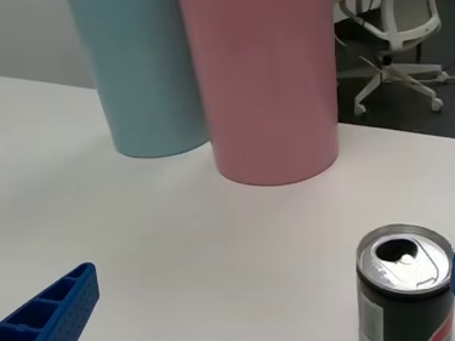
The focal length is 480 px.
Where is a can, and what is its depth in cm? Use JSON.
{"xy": [405, 319], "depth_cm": 23.6}
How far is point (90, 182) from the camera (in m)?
0.567
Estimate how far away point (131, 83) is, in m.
0.557
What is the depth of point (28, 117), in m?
0.785
